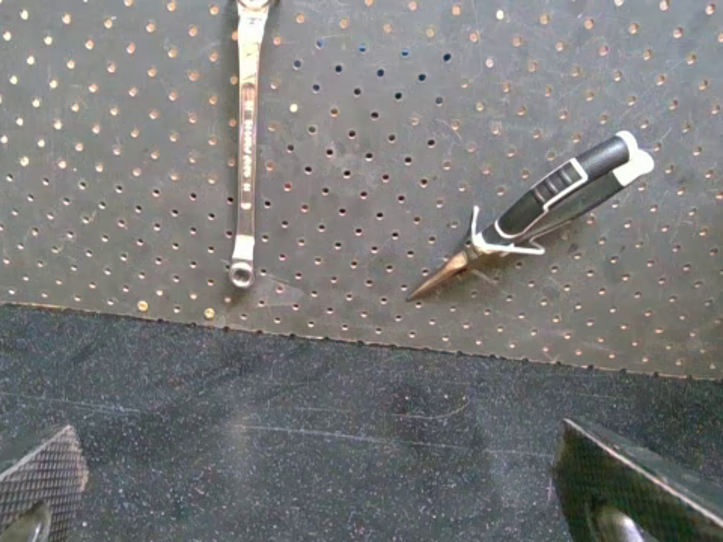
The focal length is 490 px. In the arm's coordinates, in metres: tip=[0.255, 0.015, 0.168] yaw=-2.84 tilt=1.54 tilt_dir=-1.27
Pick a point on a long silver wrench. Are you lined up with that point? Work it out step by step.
Long silver wrench: pixel (244, 136)
Going straight down, the gripper lands: below the image
Gap right in the image ≈ -0.055 m
Gap up in the image ≈ 0.244 m
Image right, in the arm's axes = (cos(yaw), sin(yaw)) = (cos(-2.84), sin(-2.84)) = (-0.955, -0.297)
Image up, in the arm's axes = (-sin(yaw), cos(yaw)) = (0.297, -0.955)
Move = gap right × image right + gap up × image up = -0.055 × (-0.955, -0.297) + 0.244 × (0.297, -0.955) = (0.125, -0.217) m
Target = tip + move = (0.255, 0.015) + (0.125, -0.217) = (0.380, -0.202) m
Distance to move = √(0.125² + (-0.217)²) = 0.250 m
Lined up (within 0.02 m)? 0.250 ≥ 0.02, so no
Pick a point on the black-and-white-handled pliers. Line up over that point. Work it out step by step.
Black-and-white-handled pliers: pixel (543, 211)
Going straight down, the gripper lands: below the image
Gap right in the image ≈ 0.126 m
Gap up in the image ≈ 0.202 m
Image right, in the arm's axes = (cos(yaw), sin(yaw)) = (cos(-2.84), sin(-2.84)) = (-0.955, -0.297)
Image up, in the arm's axes = (-sin(yaw), cos(yaw)) = (0.297, -0.955)
Move = gap right × image right + gap up × image up = 0.126 × (-0.955, -0.297) + 0.202 × (0.297, -0.955) = (-0.060, -0.230) m
Target = tip + move = (0.255, 0.015) + (-0.060, -0.230) = (0.195, -0.215) m
Distance to move = √((-0.060)² + (-0.230)²) = 0.238 m
Lined up before moving (within 0.02 m)? 0.238 ≥ 0.02, so no
